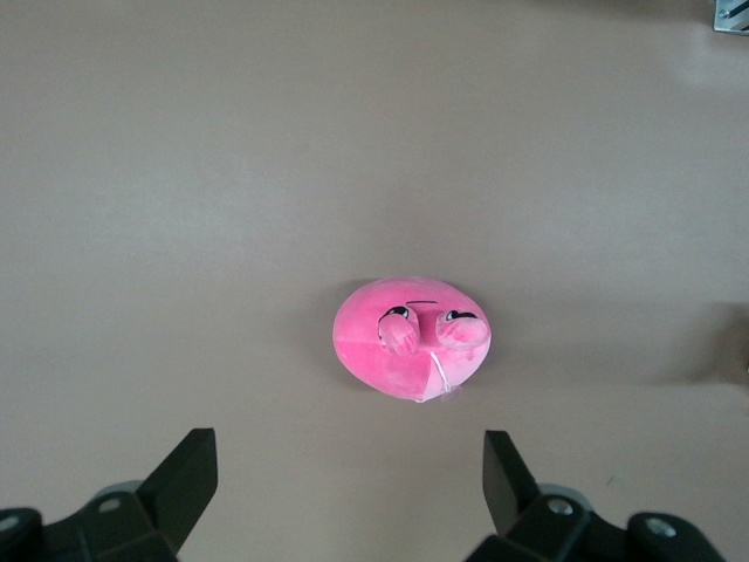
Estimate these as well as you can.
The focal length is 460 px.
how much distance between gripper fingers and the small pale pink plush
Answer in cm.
28.5 cm

